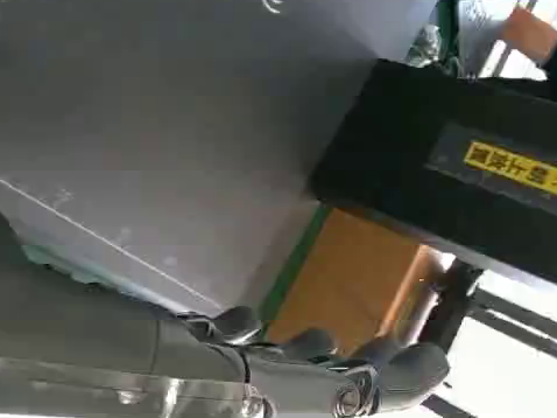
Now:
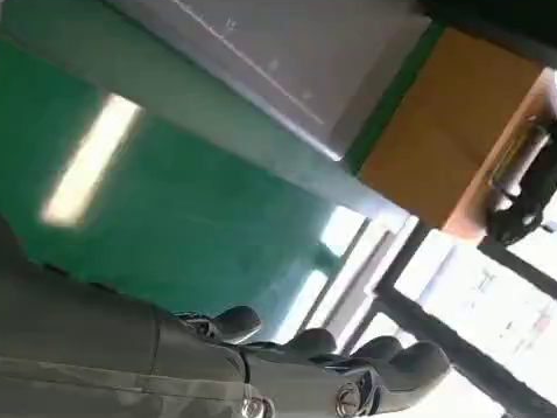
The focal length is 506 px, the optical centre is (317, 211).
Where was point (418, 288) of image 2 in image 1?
out of view
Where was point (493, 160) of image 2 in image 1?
[392, 318]
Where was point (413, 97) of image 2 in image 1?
[310, 265]
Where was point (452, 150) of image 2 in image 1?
[351, 315]
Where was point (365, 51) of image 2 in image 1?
[260, 235]
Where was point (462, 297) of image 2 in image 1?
out of view
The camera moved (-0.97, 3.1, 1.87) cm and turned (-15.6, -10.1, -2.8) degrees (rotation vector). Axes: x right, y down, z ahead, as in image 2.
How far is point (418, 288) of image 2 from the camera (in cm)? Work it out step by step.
Same point in image 1: out of view, so can't triangulate
Depth ≈ 323.4 cm
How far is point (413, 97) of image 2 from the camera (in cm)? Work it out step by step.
Same point in image 1: (310, 265)
Lens distortion: small
Corrected for the turn = (310, 265) rotated by (15.6, 10.1, 2.8) degrees = (402, 128)
Parallax in y = 128 - 97 = 31 px
Pixels from centre = 128 - 211 = -83 px
Depth = (focal length * move down - pixels from centre * move ahead) / parallax = (506 * 3.1 - (-83) * 1.87) / 31 = (1568.6 - (-155.21)) / 31 = 1723.81 / 31 = 55.6 cm
